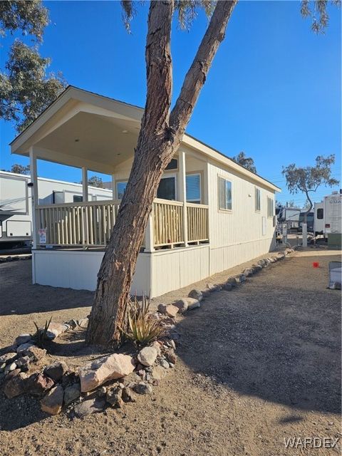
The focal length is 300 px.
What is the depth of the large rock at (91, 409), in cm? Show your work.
Endpoints: (73, 412), (105, 402)
Real span ≈ 25.4 cm
Span in pixels = √((105 − 73)² + (412 − 402)²) = 34 px
Distance from the camera = focal length × real span / span in pixels = 300 × 25.4 / 34 = 224.1 cm
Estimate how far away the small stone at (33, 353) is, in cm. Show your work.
Endpoints: (22, 353), (46, 353)
Real span ≈ 22.4 cm
Span in pixels = 46 − 22 = 24 px
Distance from the camera = focal length × real span / span in pixels = 300 × 22.4 / 24 = 280.0 cm
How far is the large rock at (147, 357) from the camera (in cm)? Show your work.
Endpoints: (137, 356), (157, 356)
Real span ≈ 19.1 cm
Span in pixels = 157 − 137 = 20 px
Distance from the camera = focal length × real span / span in pixels = 300 × 19.1 / 20 = 286.5 cm
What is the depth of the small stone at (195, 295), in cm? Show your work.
Endpoints: (188, 292), (202, 298)
Real span ≈ 25.8 cm
Span in pixels = √((202 − 188)² + (298 − 292)²) = 15 px
Distance from the camera = focal length × real span / span in pixels = 300 × 25.8 / 15 = 516.0 cm
